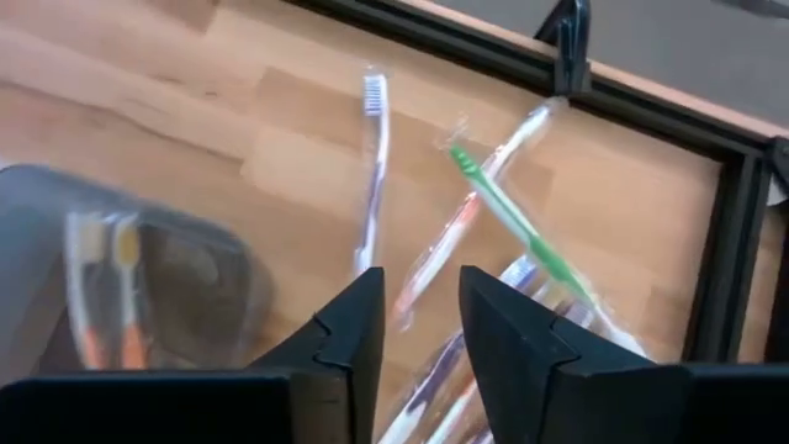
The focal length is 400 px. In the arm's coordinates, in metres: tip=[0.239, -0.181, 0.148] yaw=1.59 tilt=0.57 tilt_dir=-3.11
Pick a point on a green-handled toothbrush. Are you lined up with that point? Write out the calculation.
Green-handled toothbrush: at (544, 253)
Spot straight below the gripper: (409, 300)
Error right in the image ≈ 0.091 m
Error up in the image ≈ 0.030 m
Image right, in the arm's axes = (cos(yaw), sin(yaw)) = (cos(1.59), sin(1.59)) = (-0.019, 1.000)
Image up, in the arm's axes = (-sin(yaw), cos(yaw)) = (-1.000, -0.019)
Move = error right × image right + error up × image up = 0.091 × (-0.019, 1.000) + 0.030 × (-1.000, -0.019) = (-0.032, 0.090) m
New position = tip + move = (0.239, -0.181) + (-0.032, 0.090) = (0.207, -0.091) m
Length of the move = √((-0.032)² + 0.090²) = 0.096 m
Lined up (within 0.02 m)? 0.096 ≥ 0.02, so no
